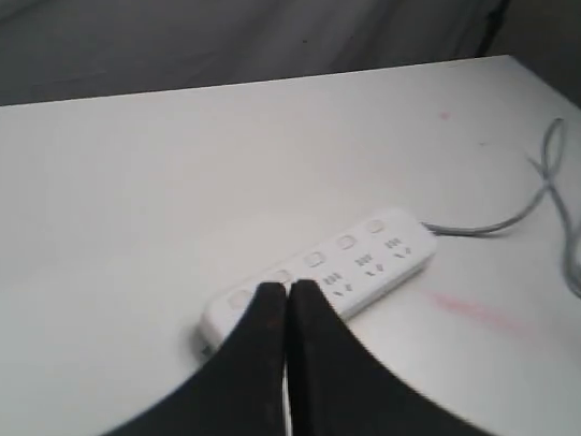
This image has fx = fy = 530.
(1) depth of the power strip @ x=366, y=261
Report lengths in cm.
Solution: The camera is 51.3 centimeters from the power strip @ x=366, y=261.
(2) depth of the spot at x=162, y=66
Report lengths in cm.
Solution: The camera is 100.2 centimeters from the spot at x=162, y=66.
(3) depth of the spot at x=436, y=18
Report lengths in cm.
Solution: The camera is 137.8 centimeters from the spot at x=436, y=18.
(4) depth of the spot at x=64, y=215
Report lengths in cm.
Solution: The camera is 50.7 centimeters from the spot at x=64, y=215.
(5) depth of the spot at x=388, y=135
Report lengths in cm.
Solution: The camera is 74.7 centimeters from the spot at x=388, y=135.
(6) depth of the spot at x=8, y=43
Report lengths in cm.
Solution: The camera is 80.0 centimeters from the spot at x=8, y=43.
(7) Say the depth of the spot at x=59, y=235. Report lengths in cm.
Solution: The camera is 48.8 centimeters from the spot at x=59, y=235.
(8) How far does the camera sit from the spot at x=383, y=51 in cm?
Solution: Depth: 135.4 centimeters.
